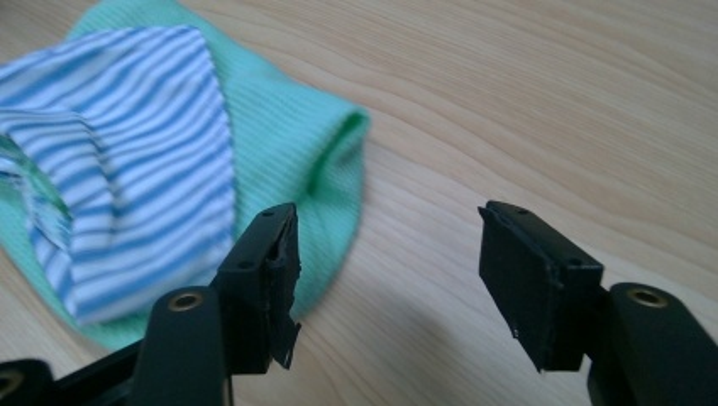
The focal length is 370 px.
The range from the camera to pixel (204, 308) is 62 mm.
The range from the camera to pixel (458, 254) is 140 mm.
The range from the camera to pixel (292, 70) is 192 mm.
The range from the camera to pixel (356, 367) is 120 mm.
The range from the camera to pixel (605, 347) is 64 mm.
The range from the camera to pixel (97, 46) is 155 mm.
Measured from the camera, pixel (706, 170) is 160 mm away.
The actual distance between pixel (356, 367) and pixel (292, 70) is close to 147 mm.
